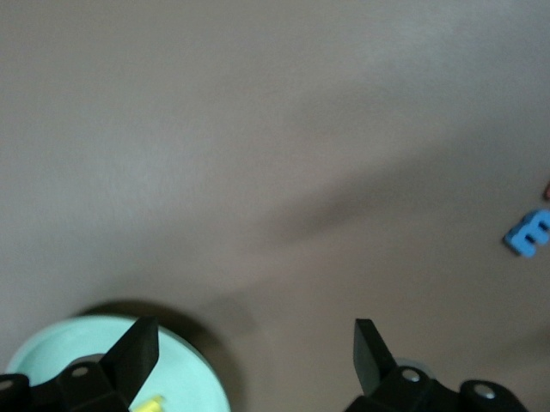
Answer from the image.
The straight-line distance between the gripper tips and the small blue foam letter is 23.7 cm.
